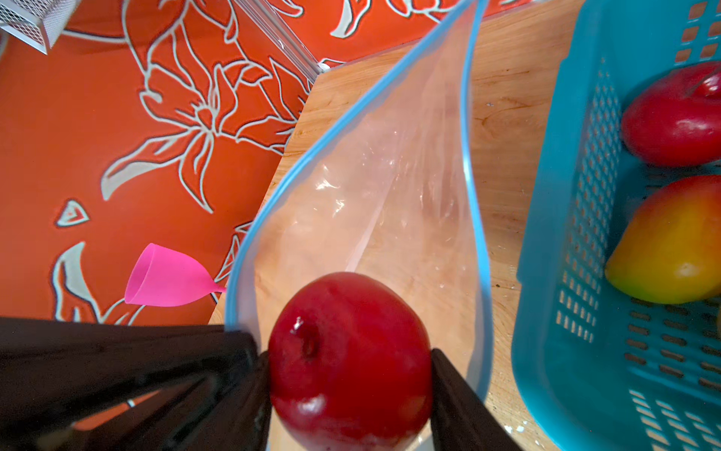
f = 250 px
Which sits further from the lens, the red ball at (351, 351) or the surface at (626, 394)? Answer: the surface at (626, 394)
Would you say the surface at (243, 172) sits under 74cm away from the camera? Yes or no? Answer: Yes
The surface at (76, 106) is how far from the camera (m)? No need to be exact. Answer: About 0.39m.
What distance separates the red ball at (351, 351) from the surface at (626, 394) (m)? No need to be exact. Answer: Looks like 0.18m.
